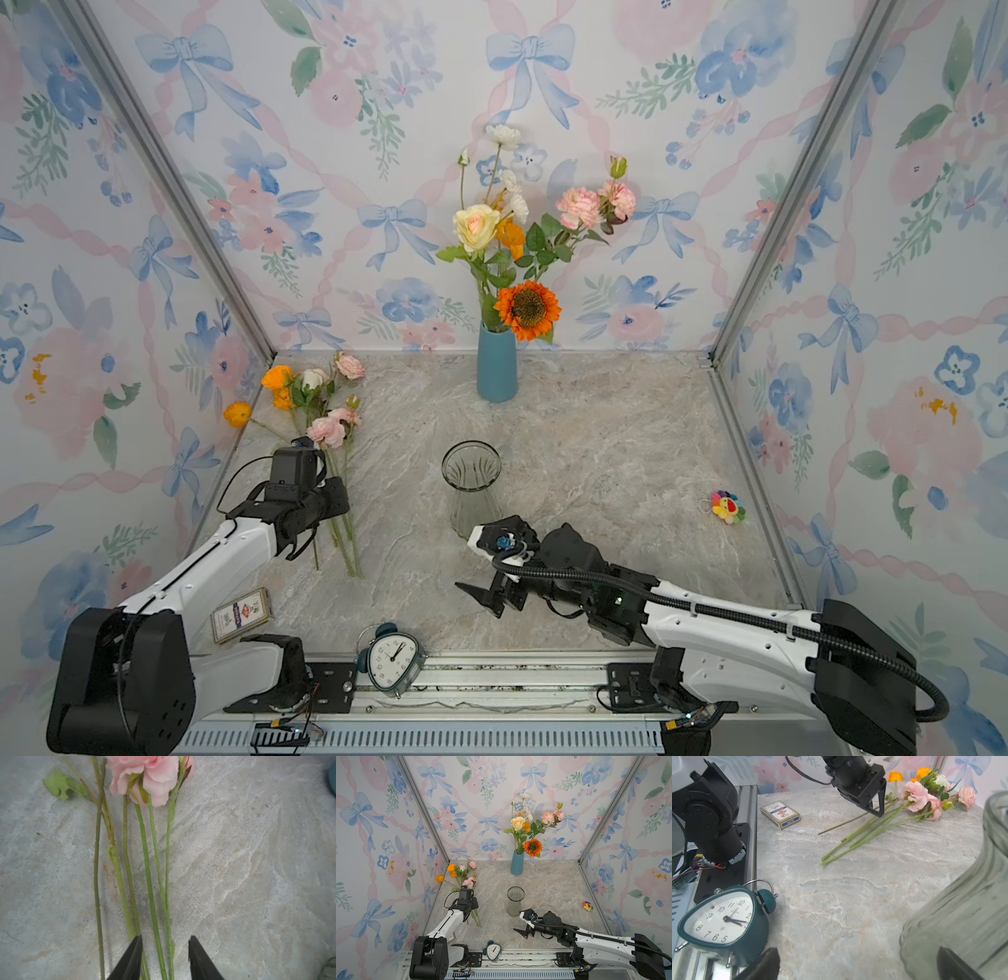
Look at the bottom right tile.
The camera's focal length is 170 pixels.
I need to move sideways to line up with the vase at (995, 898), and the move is 9.6 cm to the right.
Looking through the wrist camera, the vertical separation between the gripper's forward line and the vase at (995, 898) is 1.4 cm up.
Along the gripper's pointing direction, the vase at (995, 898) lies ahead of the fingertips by 3.0 cm.
